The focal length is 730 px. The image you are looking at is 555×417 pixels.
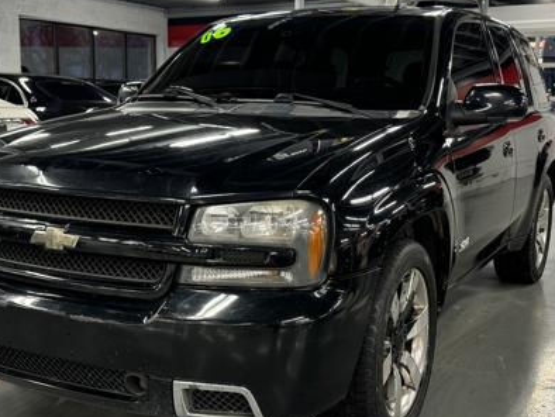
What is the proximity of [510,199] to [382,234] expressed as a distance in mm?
1682

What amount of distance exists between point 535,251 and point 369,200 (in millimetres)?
2887

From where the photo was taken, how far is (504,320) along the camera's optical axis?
390cm

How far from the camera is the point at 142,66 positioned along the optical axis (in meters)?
19.6

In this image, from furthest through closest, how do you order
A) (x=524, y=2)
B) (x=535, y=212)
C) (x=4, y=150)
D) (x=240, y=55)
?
1. (x=524, y=2)
2. (x=535, y=212)
3. (x=240, y=55)
4. (x=4, y=150)

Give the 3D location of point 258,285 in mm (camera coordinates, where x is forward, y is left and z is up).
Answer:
(1877, 49, -199)

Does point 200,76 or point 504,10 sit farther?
point 504,10

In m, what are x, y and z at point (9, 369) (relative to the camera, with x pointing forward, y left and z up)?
(2.13, 0.80, -0.48)

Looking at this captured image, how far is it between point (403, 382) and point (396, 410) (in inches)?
4.1

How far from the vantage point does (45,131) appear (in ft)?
8.18

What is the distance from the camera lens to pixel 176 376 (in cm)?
186

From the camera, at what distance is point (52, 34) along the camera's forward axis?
16.4 metres

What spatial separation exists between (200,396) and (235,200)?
534mm

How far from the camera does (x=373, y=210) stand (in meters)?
2.07

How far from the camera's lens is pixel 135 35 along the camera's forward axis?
1878 cm

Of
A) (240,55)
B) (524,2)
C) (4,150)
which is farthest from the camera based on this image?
(524,2)

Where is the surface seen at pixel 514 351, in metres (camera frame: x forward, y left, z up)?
(3.43, -1.11, -0.67)

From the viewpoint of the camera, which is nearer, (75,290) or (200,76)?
(75,290)

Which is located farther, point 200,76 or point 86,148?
point 200,76

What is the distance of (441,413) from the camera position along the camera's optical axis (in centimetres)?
270

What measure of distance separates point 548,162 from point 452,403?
6.91 ft

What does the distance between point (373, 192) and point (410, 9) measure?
137cm

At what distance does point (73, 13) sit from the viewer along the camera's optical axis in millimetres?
16554
